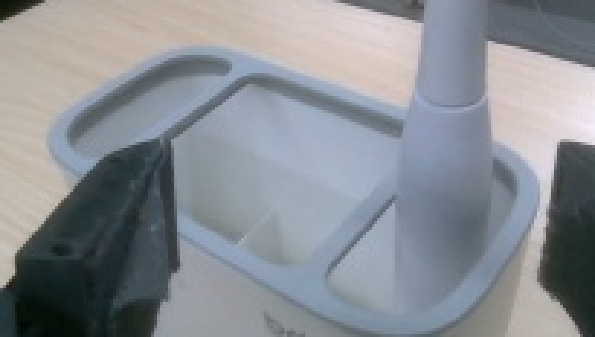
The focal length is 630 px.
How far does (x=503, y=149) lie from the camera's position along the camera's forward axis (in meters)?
0.18

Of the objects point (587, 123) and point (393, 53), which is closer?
point (587, 123)

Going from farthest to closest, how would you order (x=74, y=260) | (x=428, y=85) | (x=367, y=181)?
(x=367, y=181), (x=428, y=85), (x=74, y=260)

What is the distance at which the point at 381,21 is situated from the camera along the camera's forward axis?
0.48 metres

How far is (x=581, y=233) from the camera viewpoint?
0.09 meters

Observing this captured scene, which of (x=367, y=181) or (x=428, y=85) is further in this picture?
(x=367, y=181)

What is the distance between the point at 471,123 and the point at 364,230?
4.3 centimetres

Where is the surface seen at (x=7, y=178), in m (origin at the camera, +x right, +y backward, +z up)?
(-0.170, -0.370, -0.006)

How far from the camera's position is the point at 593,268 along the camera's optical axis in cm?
8.7

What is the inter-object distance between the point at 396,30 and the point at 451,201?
34.0 centimetres

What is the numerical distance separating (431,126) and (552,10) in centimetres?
181.2

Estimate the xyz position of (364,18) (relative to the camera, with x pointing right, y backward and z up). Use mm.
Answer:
(53, -491, 118)

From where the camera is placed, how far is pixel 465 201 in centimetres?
15.4

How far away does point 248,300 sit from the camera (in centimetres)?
16.6

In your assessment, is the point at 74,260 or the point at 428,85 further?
the point at 428,85

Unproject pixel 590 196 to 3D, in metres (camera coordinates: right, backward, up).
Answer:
(0.041, -0.088, -0.004)

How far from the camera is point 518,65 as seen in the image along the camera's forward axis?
16.57 inches

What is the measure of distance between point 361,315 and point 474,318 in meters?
0.03

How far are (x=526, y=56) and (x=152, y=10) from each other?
301mm

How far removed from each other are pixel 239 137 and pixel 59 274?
18.6 centimetres

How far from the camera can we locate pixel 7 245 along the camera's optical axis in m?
0.33

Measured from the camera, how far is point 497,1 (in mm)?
1821

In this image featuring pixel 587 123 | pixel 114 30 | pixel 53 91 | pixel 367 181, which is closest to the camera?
pixel 367 181
